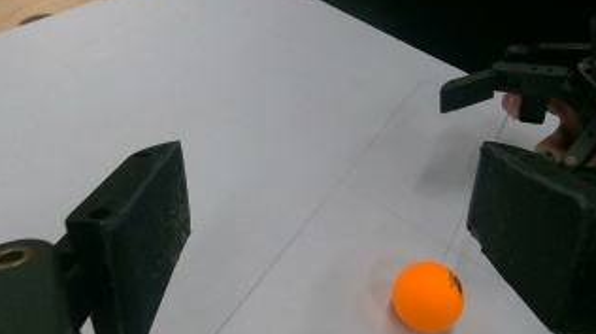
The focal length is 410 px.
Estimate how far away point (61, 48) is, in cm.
33.9
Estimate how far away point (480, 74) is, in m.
0.303
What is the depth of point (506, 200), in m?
0.096
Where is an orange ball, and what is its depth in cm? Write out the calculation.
Location: (427, 291)
Edge pixels: (393, 296), (463, 296)
Span in pixels = 463 − 393 = 70 px
Actual span ≈ 3.8 cm
Depth = focal length × actual span / span in pixels = 410 × 3.8 / 70 = 22.3 cm
